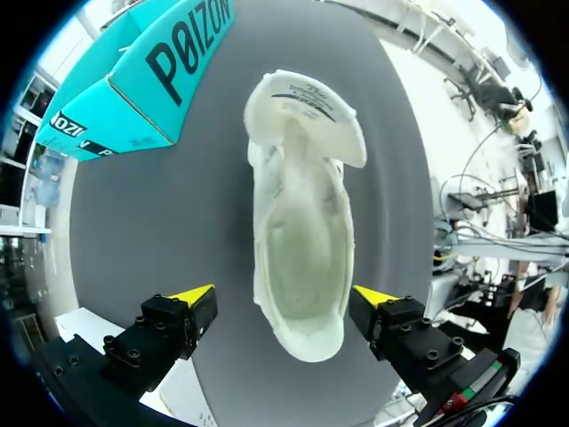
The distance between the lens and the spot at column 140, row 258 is 8.0 in.
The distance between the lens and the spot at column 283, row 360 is 8.2 in.
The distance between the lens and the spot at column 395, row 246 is 9.1 in.
